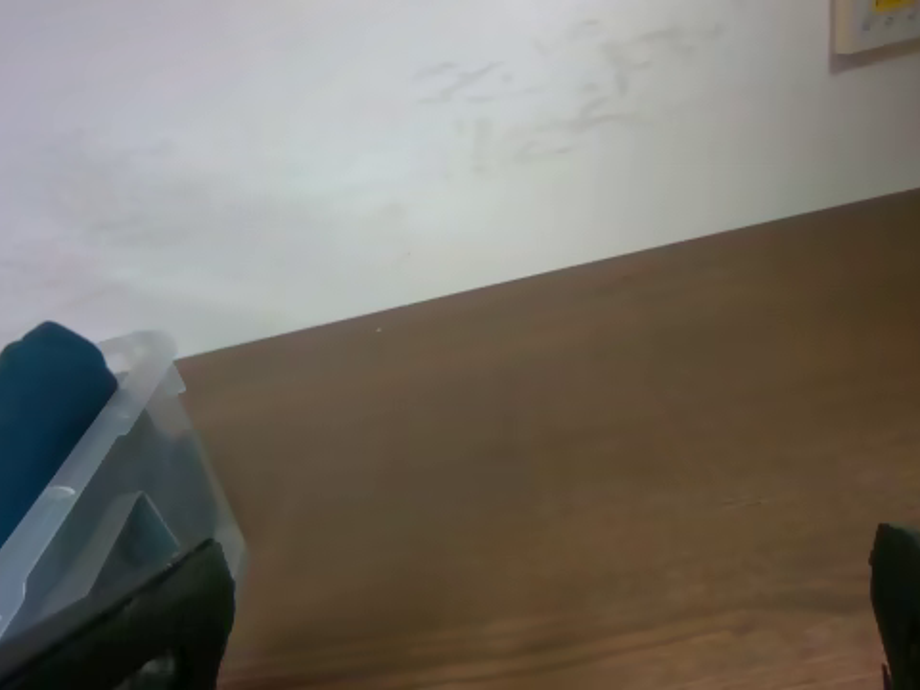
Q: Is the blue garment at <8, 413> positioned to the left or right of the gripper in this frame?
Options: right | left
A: left
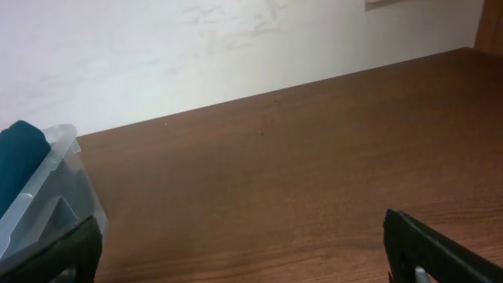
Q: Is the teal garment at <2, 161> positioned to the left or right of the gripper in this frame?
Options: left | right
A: left
